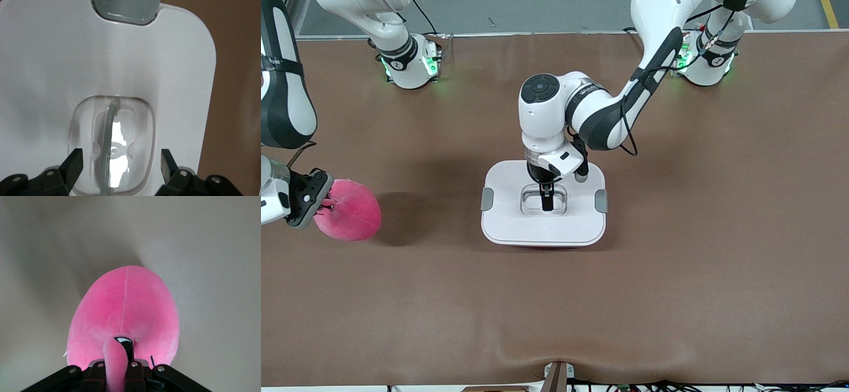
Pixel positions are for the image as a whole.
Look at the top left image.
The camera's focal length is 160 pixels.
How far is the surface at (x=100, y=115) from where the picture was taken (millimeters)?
Roughly 195 millimeters from the viewpoint.
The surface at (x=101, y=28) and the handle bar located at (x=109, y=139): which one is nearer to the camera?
I'd say the surface at (x=101, y=28).
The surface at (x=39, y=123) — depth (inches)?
The camera is 6.8 inches from the surface at (x=39, y=123).
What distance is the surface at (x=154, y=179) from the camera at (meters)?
The surface at (x=154, y=179) sits about 0.225 meters away.
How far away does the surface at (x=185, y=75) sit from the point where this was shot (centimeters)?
It's roughly 19.6 centimeters from the lens.
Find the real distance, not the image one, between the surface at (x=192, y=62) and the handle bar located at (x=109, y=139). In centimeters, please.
roughly 13.8 centimeters
